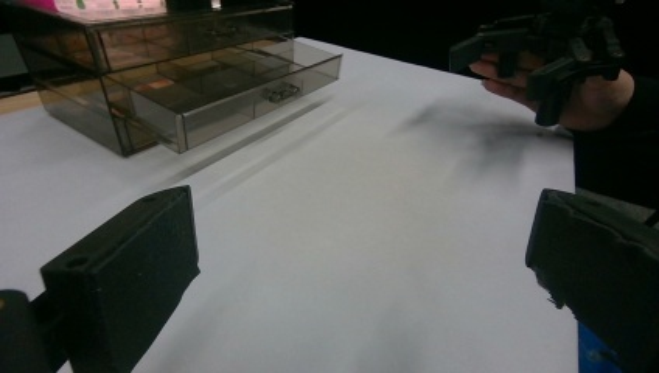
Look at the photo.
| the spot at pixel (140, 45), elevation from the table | 8.7 cm |
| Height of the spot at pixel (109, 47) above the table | 8.9 cm |
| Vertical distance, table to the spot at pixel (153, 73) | 6.4 cm |
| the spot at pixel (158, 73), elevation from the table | 6.3 cm |
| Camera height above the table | 16.8 cm |
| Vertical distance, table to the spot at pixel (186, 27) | 9.4 cm |
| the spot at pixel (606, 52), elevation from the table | 11.1 cm |
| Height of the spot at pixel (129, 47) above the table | 8.6 cm |
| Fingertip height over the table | 9.5 cm |
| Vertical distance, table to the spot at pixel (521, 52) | 9.1 cm |
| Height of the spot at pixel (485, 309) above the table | 0.0 cm |
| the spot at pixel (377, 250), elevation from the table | 0.0 cm |
